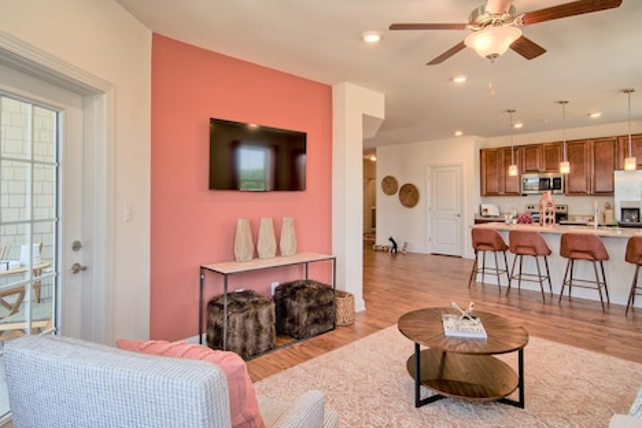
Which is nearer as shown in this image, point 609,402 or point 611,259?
point 609,402

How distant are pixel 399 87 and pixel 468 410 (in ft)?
10.8

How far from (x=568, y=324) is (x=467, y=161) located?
15.2 feet

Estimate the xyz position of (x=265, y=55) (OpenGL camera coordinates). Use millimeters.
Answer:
(-491, 1429, -3352)

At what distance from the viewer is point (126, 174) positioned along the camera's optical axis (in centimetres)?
266

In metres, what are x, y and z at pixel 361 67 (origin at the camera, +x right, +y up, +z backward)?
(0.40, 1.44, -3.63)

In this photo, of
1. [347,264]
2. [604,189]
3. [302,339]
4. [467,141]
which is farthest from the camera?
[467,141]

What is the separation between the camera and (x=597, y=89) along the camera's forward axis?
430cm

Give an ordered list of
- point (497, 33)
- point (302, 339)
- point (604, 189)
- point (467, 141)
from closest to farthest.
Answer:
point (497, 33), point (302, 339), point (604, 189), point (467, 141)

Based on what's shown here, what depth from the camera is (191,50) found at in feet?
10.3

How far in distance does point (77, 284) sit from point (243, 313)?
115cm

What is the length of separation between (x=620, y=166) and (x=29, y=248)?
777 centimetres

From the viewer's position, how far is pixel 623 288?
4.41 metres

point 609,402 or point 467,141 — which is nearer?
point 609,402

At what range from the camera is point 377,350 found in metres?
3.22

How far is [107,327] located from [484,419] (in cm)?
234

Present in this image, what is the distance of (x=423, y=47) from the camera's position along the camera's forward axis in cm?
307

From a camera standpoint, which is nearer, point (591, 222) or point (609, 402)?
point (609, 402)

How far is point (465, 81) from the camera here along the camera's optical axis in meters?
4.06

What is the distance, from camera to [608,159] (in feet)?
20.5

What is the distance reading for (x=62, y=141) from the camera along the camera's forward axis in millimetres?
2222

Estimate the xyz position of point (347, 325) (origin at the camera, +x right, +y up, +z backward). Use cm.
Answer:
(28, -110, -384)

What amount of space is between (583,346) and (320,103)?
134 inches
